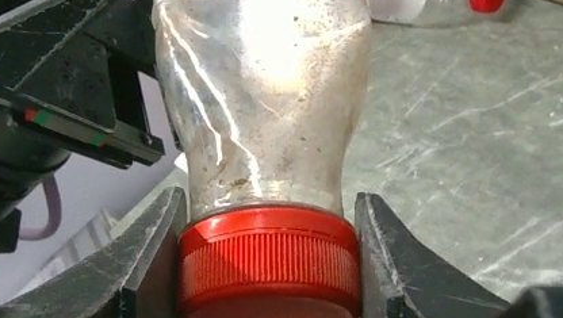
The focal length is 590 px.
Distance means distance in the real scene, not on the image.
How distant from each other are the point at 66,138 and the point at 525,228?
13.19 inches

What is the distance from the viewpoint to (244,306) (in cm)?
11.4

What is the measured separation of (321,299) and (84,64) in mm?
146

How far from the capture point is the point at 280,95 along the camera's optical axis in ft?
0.434

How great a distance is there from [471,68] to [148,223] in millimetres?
478

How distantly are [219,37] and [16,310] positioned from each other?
0.082 meters

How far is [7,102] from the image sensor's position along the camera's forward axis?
19.0 cm

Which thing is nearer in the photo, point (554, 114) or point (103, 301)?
point (103, 301)

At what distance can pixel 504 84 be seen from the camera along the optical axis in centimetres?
50.8

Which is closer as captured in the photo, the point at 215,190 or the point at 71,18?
the point at 215,190

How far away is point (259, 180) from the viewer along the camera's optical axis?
0.404 ft

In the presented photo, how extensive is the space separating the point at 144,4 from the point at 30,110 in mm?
96

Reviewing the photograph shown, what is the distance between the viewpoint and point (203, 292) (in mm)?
112

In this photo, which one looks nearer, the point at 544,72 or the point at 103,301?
the point at 103,301

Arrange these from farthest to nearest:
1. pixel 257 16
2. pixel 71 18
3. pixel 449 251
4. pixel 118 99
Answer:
pixel 449 251 > pixel 118 99 > pixel 71 18 > pixel 257 16

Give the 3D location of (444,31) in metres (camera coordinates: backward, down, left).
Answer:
(-0.585, -0.129, -0.166)

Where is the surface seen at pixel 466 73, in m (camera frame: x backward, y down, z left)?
(-0.539, -0.080, -0.173)

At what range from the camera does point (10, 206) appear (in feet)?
0.873

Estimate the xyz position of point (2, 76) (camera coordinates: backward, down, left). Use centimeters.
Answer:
(-18.2, -2.5, 8.6)

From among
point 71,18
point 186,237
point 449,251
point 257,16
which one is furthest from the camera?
point 449,251

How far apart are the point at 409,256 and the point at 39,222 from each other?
0.640 metres

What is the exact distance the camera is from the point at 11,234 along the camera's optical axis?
0.303m

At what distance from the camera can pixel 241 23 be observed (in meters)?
0.141
